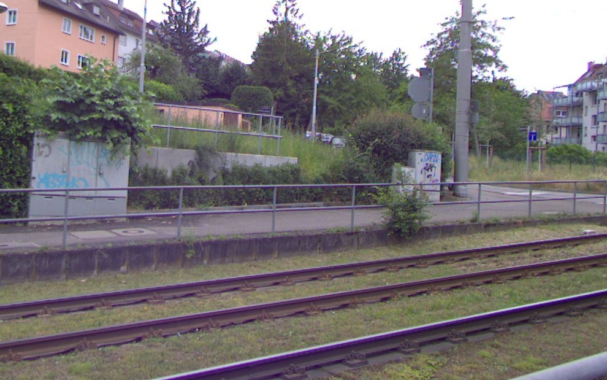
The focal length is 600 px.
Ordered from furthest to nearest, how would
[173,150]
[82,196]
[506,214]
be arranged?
[506,214] → [173,150] → [82,196]

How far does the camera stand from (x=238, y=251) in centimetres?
1082

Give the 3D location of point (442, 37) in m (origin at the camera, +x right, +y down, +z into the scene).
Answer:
(13.42, -14.52, 62.00)

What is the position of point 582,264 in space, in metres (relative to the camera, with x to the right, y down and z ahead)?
(4.82, 1.22, 11.82)

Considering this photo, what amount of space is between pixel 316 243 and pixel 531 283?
3727mm

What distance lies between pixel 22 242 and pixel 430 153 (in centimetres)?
1238

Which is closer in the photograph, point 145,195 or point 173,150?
point 145,195

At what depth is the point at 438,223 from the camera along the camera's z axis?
559 inches

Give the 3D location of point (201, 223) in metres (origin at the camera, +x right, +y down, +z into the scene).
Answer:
(-2.03, 0.65, 11.89)

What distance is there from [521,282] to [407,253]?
2.01 meters

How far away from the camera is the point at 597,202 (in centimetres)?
1870

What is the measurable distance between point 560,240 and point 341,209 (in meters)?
4.65

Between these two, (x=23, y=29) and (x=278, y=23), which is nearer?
(x=23, y=29)

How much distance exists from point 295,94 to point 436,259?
46441 mm

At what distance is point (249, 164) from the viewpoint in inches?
584

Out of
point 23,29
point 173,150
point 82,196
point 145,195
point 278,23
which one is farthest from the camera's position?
point 278,23

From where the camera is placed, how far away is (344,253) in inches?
466

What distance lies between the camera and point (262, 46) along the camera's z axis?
214 feet

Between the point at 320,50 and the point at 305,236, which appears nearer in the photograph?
the point at 305,236

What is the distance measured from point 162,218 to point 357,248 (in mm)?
3914

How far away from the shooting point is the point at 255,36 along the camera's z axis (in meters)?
66.5

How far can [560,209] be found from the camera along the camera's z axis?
17.8 m

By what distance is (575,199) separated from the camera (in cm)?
2082
